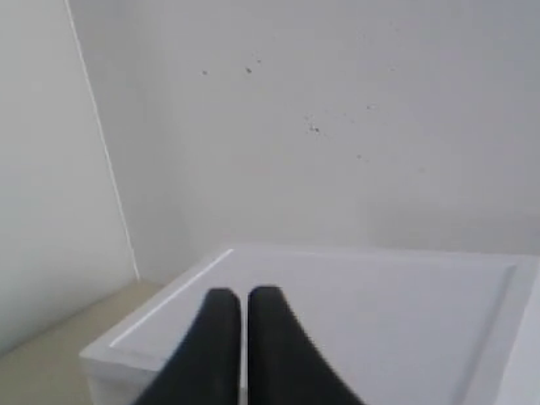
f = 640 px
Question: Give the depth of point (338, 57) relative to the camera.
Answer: 88.6cm.

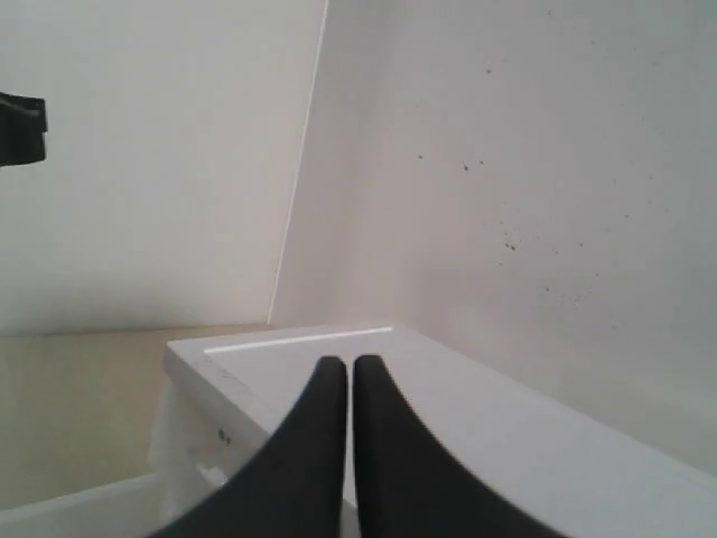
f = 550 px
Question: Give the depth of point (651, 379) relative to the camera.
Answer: 65.3cm.

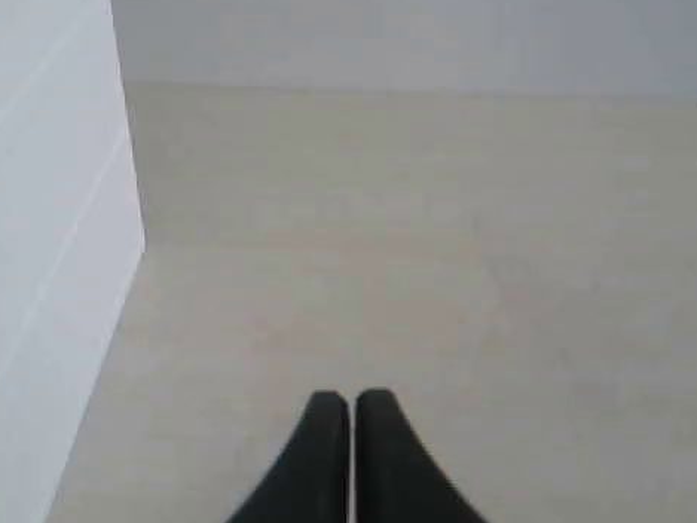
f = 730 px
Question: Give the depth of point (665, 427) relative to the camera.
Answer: 36.1cm.

